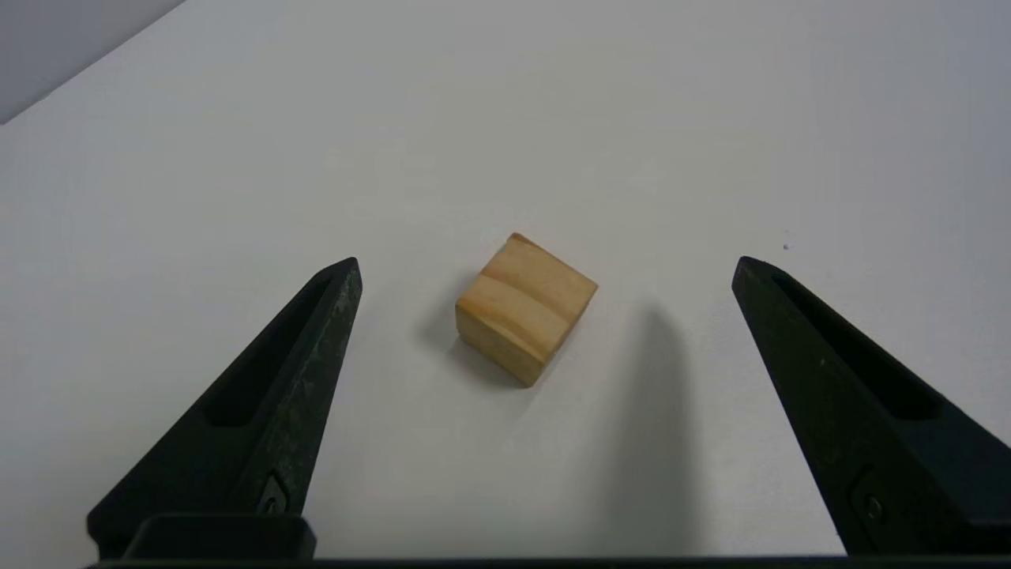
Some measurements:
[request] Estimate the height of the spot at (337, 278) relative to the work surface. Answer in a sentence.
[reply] Its height is 37mm.
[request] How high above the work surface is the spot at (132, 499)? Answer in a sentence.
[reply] Its height is 68mm.
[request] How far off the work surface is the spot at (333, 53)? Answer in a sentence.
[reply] Its height is 0mm.
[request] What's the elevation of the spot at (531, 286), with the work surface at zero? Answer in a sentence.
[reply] It's 26mm up.
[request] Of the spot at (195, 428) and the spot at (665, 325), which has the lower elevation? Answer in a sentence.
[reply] It's the spot at (665, 325).
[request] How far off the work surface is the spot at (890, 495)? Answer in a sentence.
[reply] Its height is 62mm.
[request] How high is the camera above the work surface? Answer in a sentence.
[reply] The camera is at 138mm.
